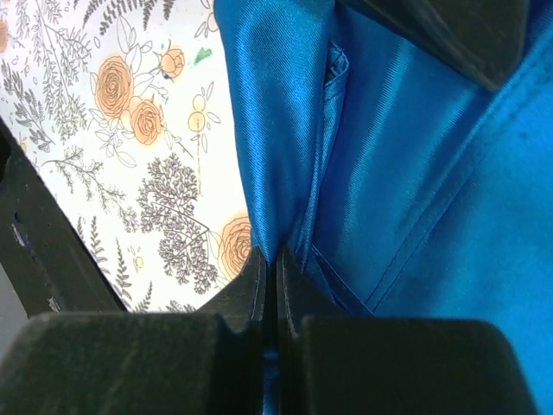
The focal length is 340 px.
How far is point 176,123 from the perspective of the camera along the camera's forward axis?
195 millimetres

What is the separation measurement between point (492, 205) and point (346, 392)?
4.37 inches

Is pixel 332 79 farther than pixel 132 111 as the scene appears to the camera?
No

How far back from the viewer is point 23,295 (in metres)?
0.323

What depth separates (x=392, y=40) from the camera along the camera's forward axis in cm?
12.6

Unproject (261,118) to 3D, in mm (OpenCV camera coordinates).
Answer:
(-6, -36, 131)

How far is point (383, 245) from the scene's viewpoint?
0.136 meters

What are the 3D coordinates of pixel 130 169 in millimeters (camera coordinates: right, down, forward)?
(-96, -28, 221)

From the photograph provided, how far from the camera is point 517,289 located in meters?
0.114

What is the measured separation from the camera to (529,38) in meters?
0.106

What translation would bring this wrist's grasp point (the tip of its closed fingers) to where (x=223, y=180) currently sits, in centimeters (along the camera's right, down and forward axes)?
(-2.7, -3.6, 3.1)

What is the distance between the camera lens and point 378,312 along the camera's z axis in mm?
140

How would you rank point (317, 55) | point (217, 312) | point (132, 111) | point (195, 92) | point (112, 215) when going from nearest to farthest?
point (217, 312) → point (317, 55) → point (195, 92) → point (132, 111) → point (112, 215)

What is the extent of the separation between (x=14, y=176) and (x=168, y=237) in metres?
0.213

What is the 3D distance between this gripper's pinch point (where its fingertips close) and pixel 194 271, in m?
0.069

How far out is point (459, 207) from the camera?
0.395ft

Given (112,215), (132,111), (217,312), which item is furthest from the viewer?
(112,215)

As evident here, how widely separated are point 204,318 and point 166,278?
191 mm

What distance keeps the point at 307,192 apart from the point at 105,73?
176mm

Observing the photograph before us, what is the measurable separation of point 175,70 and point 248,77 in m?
0.082

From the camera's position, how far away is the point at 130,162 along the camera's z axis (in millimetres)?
221

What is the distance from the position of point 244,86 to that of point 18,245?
31.1 centimetres

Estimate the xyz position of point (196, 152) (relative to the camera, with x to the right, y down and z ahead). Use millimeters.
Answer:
(-45, -33, 189)

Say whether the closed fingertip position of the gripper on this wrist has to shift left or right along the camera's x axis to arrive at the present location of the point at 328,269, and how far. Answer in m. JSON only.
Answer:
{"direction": "right", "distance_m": 0.024}

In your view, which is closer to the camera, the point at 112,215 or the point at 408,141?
the point at 408,141

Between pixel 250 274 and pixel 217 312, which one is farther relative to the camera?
pixel 250 274

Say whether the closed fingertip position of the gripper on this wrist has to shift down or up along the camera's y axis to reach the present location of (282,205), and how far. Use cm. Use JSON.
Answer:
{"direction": "up", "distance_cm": 2.2}
